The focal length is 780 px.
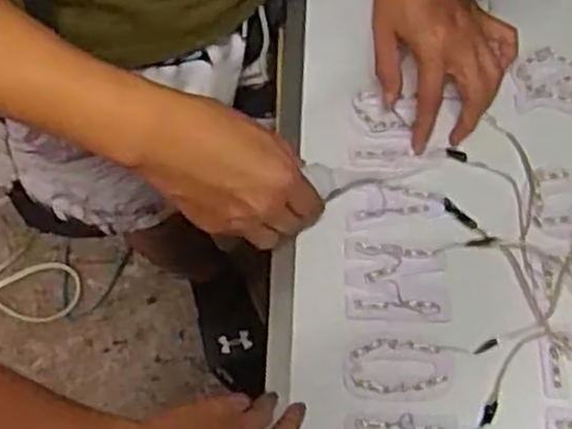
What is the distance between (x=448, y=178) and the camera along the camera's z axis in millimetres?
657

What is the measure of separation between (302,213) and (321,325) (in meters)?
0.094

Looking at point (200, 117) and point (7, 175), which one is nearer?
point (200, 117)

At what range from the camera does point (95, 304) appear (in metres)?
1.449

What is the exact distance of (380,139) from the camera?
0.679 metres

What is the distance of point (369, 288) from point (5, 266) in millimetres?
1056

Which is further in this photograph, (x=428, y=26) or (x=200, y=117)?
(x=428, y=26)

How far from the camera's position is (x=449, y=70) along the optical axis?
2.064 feet

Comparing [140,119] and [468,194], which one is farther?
[468,194]

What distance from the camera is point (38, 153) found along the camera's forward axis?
71.8 cm

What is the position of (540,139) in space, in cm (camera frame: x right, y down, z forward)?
(22.1, -6.6, 67.3)

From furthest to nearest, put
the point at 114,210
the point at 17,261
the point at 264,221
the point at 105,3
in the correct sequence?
the point at 17,261
the point at 114,210
the point at 105,3
the point at 264,221

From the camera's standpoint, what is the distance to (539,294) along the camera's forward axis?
607 millimetres

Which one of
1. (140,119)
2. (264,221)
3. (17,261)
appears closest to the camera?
(140,119)

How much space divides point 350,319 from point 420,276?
6.6cm

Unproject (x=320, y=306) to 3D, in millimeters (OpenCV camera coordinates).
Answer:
(27, 72, 612)

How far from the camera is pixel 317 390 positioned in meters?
0.583

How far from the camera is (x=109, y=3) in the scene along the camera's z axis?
60.7 centimetres

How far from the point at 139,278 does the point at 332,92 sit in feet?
2.788

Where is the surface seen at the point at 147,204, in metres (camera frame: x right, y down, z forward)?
(-0.142, -0.010, 0.810)

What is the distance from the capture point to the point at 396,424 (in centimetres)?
56.6

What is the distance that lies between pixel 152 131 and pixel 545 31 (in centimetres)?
41.0

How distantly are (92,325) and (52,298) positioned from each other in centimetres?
9.9
